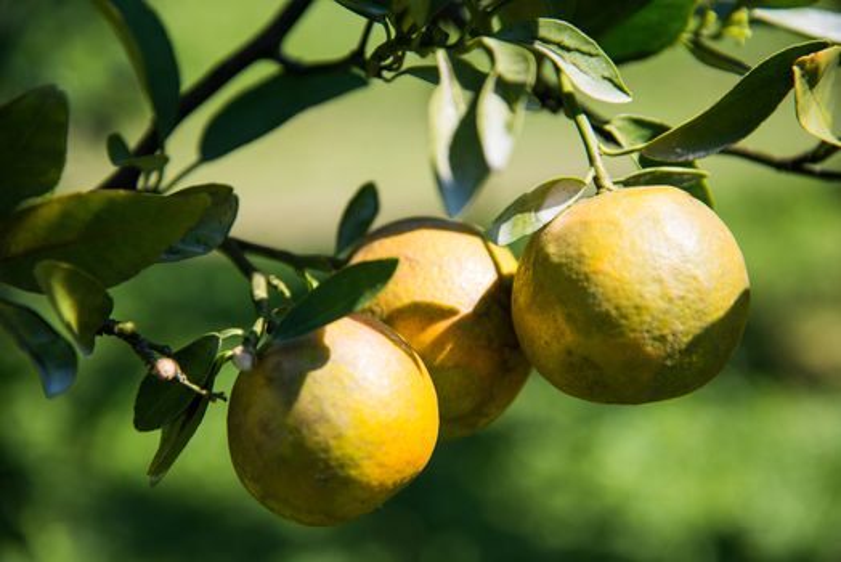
Ignore everything else; how wide is the ripe yellow orange at (631, 296)? Roughly is fine. Reply in plain English. Answer: Around 70mm, I'd say.
Tell me the distance from the viewpoint to the green leaf at (732, 109). Roughly is fine. Reply in plain English. Answer: Looks like 588mm.
How far is the ripe yellow orange at (631, 296) from where the picture was taken? Roughly is fine. Reply in plain English. Answer: 564mm, roughly.
